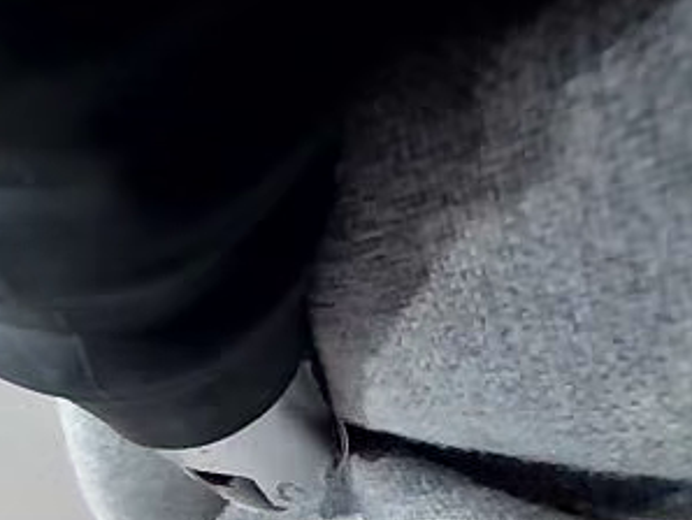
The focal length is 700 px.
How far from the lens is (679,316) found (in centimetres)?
7.2

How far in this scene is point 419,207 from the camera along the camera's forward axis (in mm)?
74

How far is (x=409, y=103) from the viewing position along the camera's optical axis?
7.6 cm

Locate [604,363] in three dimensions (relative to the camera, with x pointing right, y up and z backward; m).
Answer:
(0.028, -0.011, -0.074)

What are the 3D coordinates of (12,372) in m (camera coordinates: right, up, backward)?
(-0.038, -0.013, -0.079)

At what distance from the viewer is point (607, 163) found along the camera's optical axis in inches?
2.76

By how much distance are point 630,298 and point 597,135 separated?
0.055ft

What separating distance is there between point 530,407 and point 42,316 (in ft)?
0.172

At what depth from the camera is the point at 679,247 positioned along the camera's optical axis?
0.070 m

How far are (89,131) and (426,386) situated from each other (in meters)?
0.040

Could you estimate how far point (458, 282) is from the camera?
0.235 feet

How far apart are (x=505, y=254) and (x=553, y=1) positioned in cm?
2.3

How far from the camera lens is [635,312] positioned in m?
0.073

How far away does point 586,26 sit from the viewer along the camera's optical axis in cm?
6.8

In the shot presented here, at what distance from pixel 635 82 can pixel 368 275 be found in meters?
0.029

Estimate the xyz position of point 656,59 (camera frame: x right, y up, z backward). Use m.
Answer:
(0.027, 0.017, -0.065)

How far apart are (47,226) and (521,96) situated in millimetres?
46

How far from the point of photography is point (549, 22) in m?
0.070
